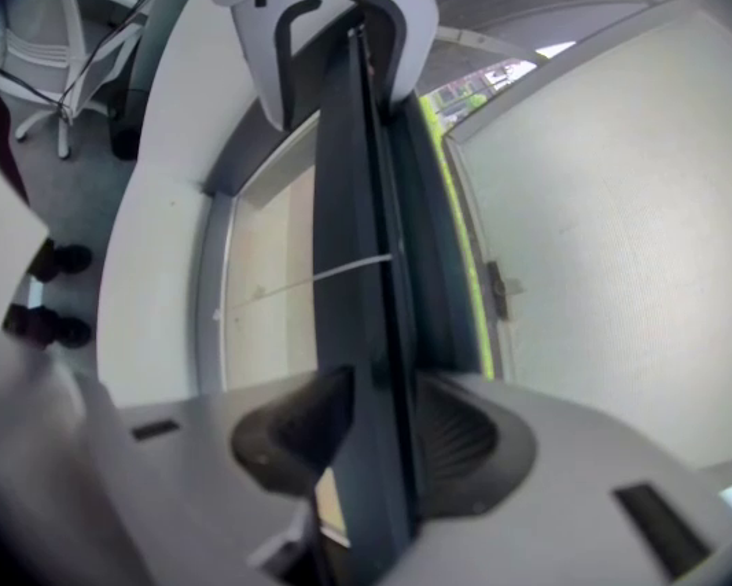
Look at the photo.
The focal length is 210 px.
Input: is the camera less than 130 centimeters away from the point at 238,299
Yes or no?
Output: yes
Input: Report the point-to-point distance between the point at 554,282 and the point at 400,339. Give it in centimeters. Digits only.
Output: 34.5
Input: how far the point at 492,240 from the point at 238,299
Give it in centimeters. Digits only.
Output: 78.3
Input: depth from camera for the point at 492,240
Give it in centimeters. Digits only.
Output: 37.3
